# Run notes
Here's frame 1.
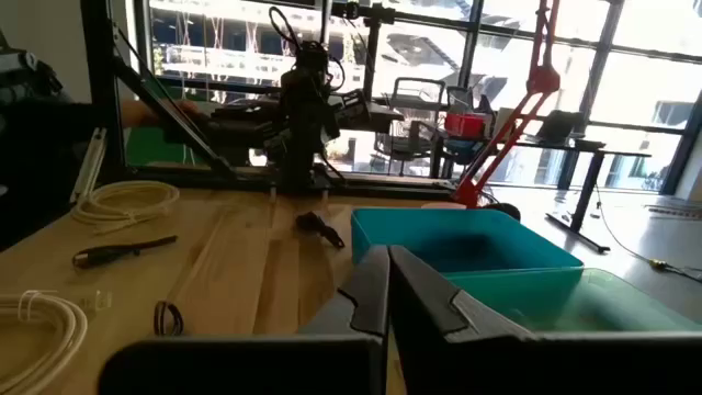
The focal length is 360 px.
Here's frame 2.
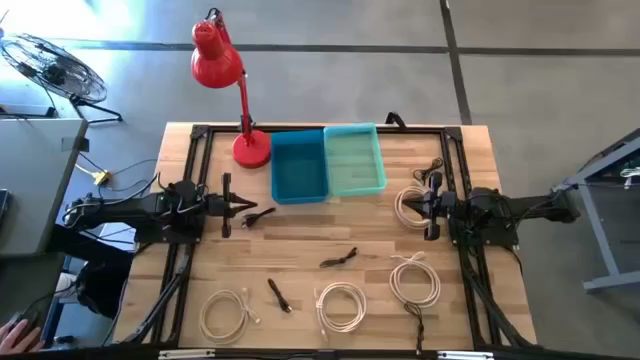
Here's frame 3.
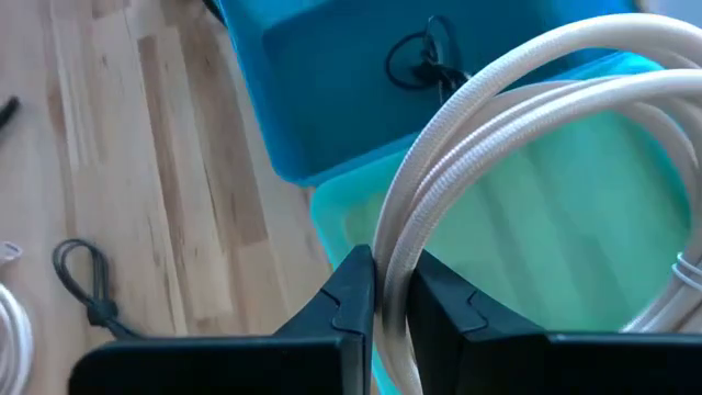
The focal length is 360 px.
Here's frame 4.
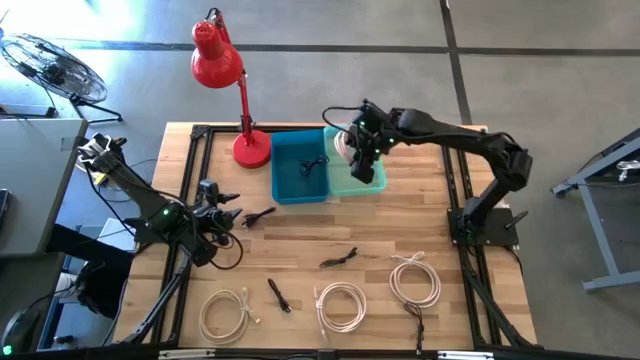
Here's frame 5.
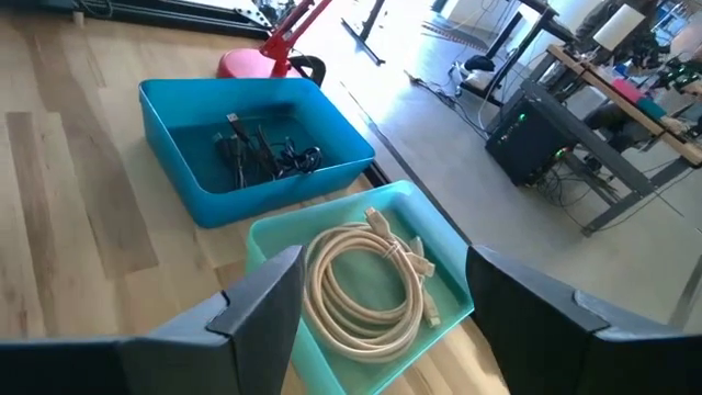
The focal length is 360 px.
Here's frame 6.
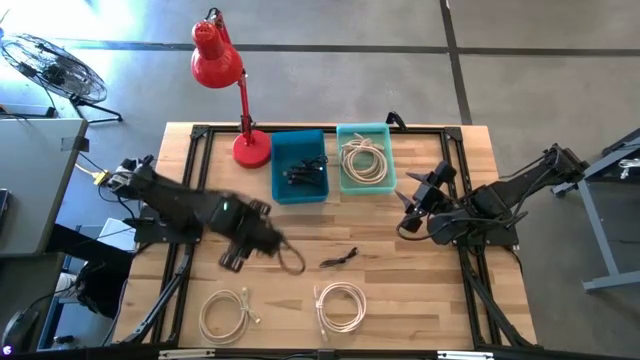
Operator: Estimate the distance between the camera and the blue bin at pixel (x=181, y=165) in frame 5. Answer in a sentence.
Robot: It's about 0.36 m away.
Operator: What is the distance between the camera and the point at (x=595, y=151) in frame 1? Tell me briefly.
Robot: About 2.78 m.
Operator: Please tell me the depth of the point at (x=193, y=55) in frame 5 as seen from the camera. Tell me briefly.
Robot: 0.60 m.
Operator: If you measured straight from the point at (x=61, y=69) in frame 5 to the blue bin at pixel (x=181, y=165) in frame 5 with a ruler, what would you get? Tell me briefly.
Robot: Estimated: 0.26 m.
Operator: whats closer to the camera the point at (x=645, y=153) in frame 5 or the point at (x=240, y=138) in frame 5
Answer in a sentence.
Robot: The point at (x=240, y=138) in frame 5 is closest.
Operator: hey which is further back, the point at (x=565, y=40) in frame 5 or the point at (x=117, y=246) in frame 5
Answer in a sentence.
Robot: The point at (x=565, y=40) in frame 5 is the farther one.
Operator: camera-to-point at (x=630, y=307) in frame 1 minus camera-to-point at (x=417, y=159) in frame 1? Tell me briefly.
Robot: Just about -2.92 m.
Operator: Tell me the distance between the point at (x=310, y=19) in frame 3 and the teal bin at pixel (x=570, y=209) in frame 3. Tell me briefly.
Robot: Around 0.28 m.
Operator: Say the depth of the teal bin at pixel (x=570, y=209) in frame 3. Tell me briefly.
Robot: 0.27 m, roughly.
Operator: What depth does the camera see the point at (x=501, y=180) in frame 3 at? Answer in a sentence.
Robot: The camera is 0.28 m from the point at (x=501, y=180) in frame 3.
